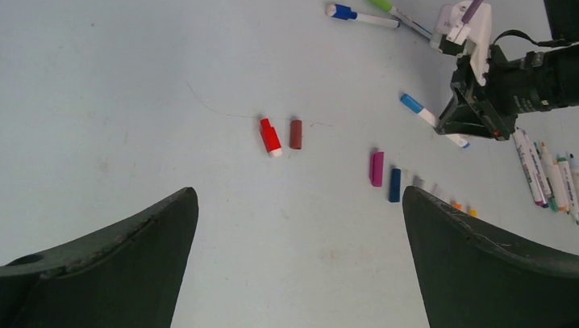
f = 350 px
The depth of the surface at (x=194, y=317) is 0.312 m.
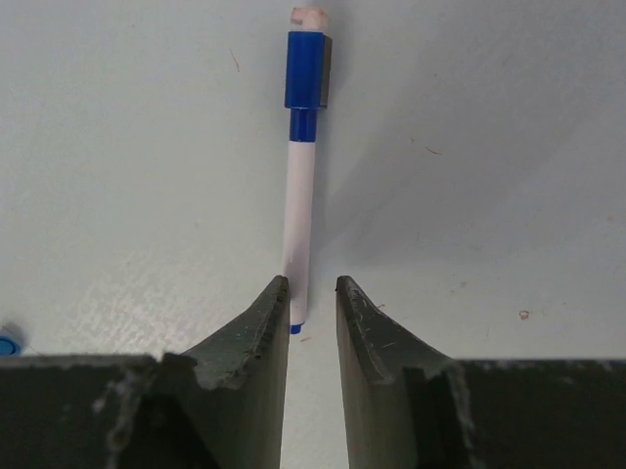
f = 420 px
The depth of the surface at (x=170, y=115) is 0.146 m.
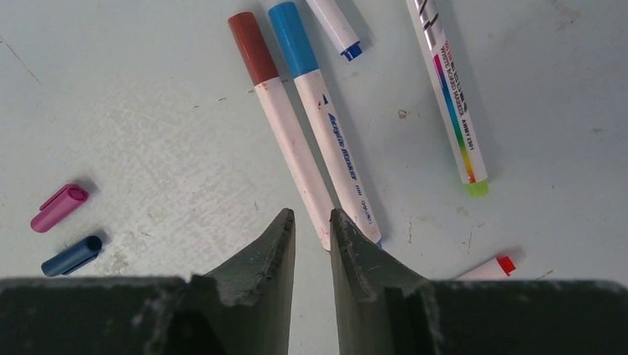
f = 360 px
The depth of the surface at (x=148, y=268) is 0.219 m.
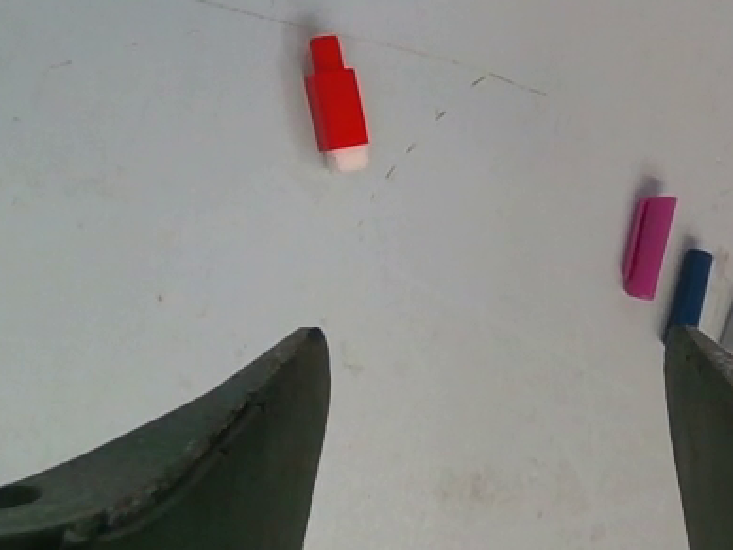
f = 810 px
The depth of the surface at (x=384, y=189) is 0.266 m.
